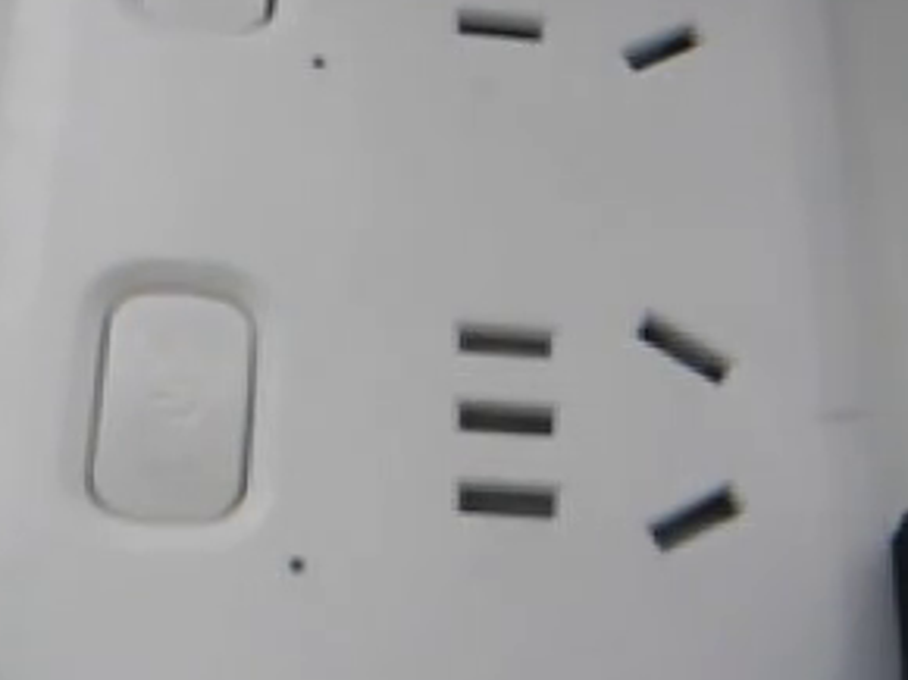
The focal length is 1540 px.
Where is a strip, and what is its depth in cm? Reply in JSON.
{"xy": [402, 672], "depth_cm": 9.9}
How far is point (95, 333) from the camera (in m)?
0.107
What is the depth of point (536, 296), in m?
0.112
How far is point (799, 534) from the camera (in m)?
0.107
